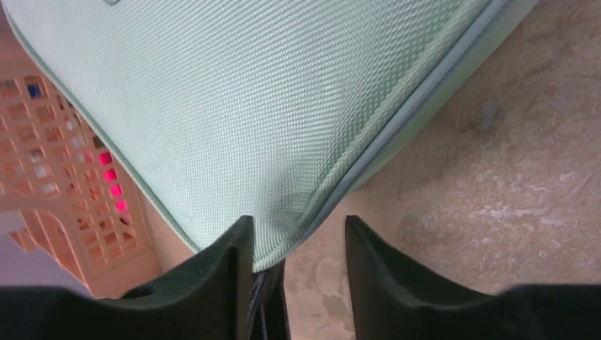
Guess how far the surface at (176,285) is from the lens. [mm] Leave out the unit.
77
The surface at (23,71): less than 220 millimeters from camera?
Nope
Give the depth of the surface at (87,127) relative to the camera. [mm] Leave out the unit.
380
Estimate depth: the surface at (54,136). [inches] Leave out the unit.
14.0
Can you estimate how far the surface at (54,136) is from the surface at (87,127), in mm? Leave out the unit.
32
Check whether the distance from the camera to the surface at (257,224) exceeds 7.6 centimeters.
Yep
